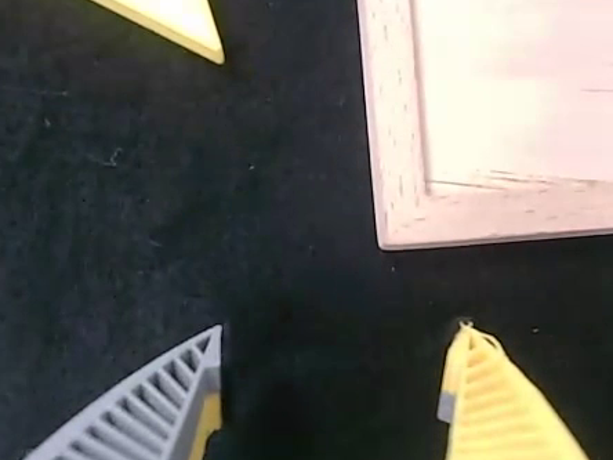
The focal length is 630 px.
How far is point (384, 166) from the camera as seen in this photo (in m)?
0.136

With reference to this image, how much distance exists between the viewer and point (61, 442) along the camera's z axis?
0.293ft

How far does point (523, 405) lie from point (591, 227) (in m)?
0.051

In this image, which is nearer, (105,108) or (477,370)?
(477,370)

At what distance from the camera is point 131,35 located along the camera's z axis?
0.142m

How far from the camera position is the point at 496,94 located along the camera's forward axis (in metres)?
0.144

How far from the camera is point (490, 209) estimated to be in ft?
0.452

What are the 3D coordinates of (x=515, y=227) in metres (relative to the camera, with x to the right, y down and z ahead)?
(0.044, -0.001, 0.138)

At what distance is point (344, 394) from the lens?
134 mm

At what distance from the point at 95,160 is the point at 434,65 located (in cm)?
7.8

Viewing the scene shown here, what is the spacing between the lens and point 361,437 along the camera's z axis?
0.134 metres

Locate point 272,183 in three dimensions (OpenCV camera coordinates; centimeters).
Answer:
(-0.8, -1.0, 14.0)

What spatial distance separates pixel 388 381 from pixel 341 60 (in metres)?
0.072

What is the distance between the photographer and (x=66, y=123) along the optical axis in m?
0.138

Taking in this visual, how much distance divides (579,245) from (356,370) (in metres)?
0.056

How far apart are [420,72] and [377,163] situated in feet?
0.077

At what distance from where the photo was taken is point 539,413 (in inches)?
4.03

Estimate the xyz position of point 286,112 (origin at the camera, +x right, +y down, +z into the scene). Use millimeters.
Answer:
(-5, -26, 142)

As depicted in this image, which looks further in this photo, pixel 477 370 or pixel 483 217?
pixel 483 217

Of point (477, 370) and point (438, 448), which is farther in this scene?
point (438, 448)
